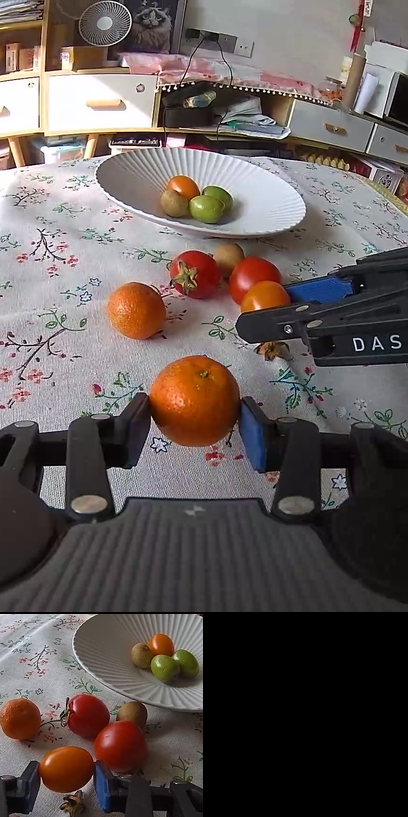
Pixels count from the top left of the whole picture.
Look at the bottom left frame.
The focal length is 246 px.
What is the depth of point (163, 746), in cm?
18.5
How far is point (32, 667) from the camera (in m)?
0.30
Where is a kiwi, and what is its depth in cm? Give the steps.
Pixel: (131, 712)
Opposite edges: (119, 709), (147, 717)
Span in pixels = √((147 − 119)² + (717 − 709)²) = 29 px
Actual span ≈ 2.4 cm
Depth = focal length × actual span / span in pixels = 246 × 2.4 / 29 = 20.4 cm
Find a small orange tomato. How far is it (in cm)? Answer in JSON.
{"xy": [67, 768], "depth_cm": 13.6}
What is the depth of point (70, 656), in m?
0.30
